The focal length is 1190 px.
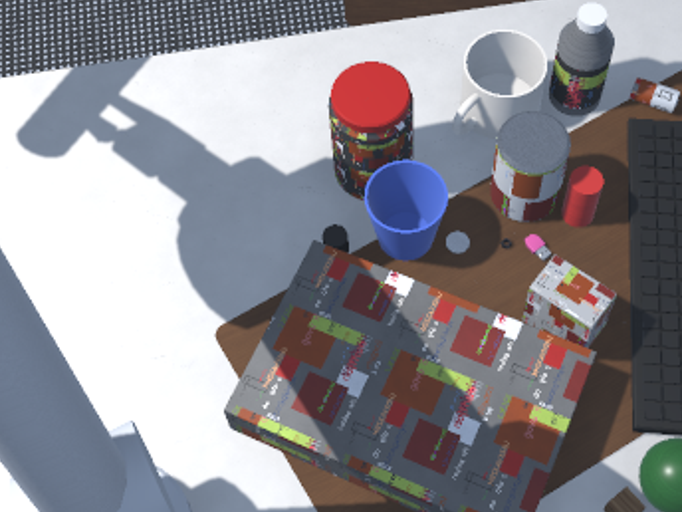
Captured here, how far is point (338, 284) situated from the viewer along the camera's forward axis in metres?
1.20

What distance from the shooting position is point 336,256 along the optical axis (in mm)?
1213

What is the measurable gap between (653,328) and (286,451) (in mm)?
386

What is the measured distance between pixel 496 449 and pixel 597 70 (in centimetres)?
42.5

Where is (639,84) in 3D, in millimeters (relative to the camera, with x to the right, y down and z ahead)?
(333, -191, 1325)

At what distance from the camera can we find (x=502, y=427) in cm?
112.6

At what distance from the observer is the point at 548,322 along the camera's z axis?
119.4cm

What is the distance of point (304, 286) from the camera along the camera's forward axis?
1.20 m

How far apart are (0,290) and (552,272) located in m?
0.59

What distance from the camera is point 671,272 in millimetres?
1230

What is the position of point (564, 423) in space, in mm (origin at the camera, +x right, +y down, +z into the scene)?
(208, 156, 1125)

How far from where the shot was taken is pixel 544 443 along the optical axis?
111.7cm

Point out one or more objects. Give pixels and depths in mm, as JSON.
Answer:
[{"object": "jar", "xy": [369, 124], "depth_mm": 1170}, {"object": "box", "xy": [568, 302], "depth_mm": 1151}]

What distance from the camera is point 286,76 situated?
4.540 feet
